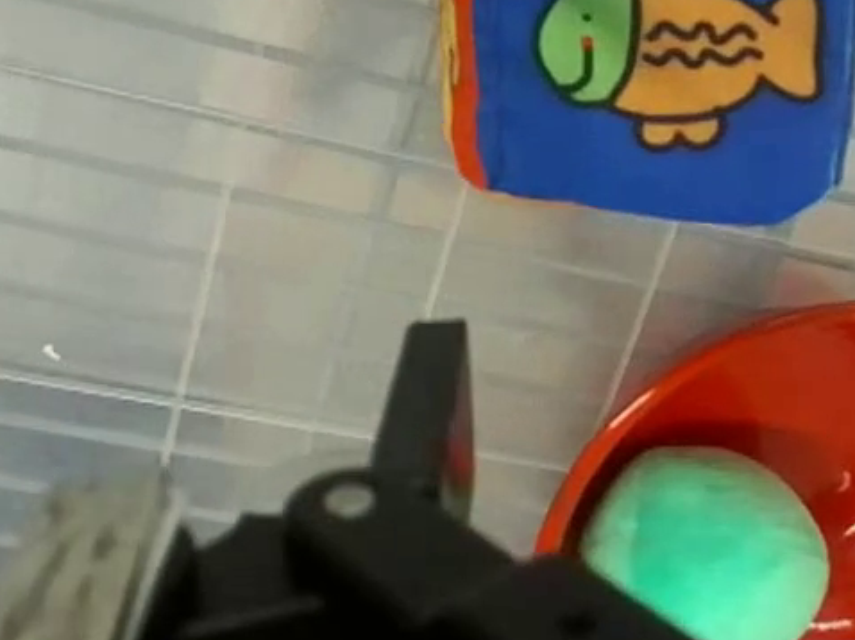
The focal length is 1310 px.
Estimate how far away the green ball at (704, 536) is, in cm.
38.2
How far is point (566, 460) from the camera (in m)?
0.40
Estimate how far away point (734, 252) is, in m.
0.38
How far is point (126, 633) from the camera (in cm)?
9.7
